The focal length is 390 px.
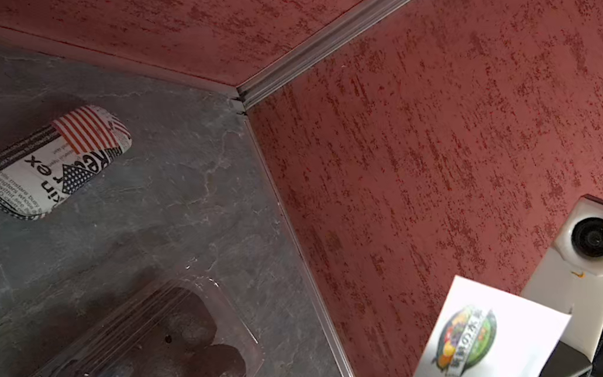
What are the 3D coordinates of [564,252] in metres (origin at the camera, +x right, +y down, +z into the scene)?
(0.139, 0.032, 0.182)

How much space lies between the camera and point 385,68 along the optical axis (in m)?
0.752

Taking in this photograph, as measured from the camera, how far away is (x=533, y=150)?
0.621 meters

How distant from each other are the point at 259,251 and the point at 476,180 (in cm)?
40.1

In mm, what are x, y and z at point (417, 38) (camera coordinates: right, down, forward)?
(218, -259, 716)

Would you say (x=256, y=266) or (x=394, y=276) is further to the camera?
(x=394, y=276)

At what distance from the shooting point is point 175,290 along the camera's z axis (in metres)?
0.466

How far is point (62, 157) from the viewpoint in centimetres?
46.4

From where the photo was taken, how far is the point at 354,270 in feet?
2.668

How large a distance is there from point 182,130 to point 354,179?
0.316 m

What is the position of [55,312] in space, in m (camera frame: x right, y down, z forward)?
(-0.221, 0.112, 0.434)

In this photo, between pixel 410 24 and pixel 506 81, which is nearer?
pixel 506 81

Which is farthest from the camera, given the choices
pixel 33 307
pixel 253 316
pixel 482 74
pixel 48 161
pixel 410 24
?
pixel 410 24

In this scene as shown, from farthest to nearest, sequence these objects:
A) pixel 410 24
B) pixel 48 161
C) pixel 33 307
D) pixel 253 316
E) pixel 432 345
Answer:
pixel 410 24
pixel 253 316
pixel 48 161
pixel 33 307
pixel 432 345

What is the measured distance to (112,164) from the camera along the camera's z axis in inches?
21.76

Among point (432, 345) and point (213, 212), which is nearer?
point (432, 345)

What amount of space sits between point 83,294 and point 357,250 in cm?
47.8

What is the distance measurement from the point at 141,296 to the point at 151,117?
0.283 meters

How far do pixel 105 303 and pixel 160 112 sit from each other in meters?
0.279

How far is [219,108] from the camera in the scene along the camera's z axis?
2.521ft

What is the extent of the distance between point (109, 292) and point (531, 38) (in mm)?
695

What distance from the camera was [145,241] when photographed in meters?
0.540

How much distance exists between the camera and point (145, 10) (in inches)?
23.04
